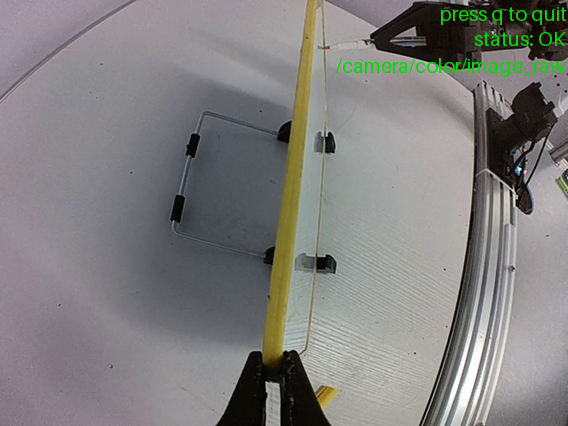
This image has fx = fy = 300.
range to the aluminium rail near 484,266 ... 36.2 cm
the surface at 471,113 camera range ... 53.2 cm
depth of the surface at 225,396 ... 24.2 cm
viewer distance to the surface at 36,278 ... 23.8 cm
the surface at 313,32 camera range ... 13.8 cm
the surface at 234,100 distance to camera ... 38.5 cm
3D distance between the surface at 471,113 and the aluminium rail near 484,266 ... 35.2 cm
